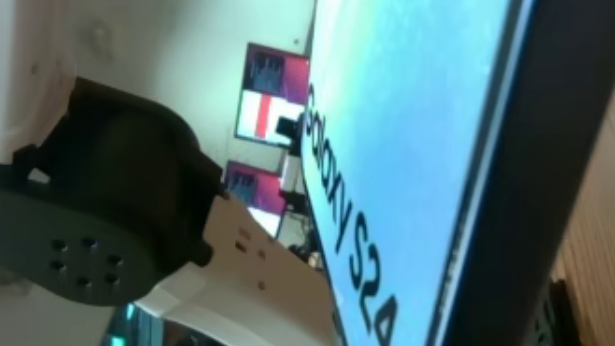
The distance from the camera to point [47, 214] is 10.5 in.
The distance from the camera to point [8, 43] is 9.4 in.
The distance from the camera to point [161, 68] is 148.1 in.
The distance from the camera to point [348, 113] is 3.3 in.
The distance from the camera to point [318, 300] is 13.5 in.
The distance from the camera to point [240, 53] is 144.6 in.
As far as I can tell, point [528, 53] is 1.5 in from the camera.
